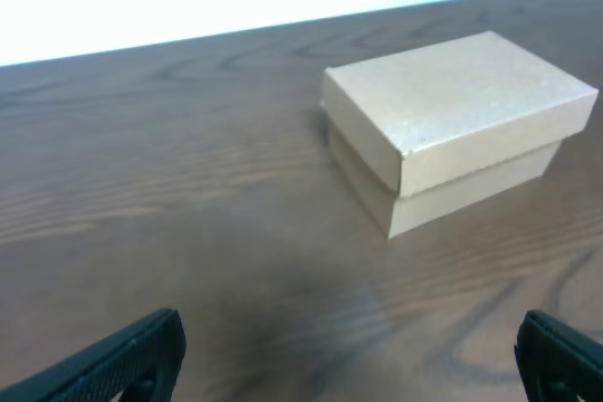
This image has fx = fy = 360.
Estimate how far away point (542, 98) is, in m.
0.29
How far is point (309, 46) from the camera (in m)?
0.56
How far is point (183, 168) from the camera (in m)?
0.39
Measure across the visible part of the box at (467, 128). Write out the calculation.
Actual size ≈ 15.6 cm
Edge pixels: (434, 45), (494, 192)
Apparent size = √((494 − 434)² + (192 − 45)²) = 159 px
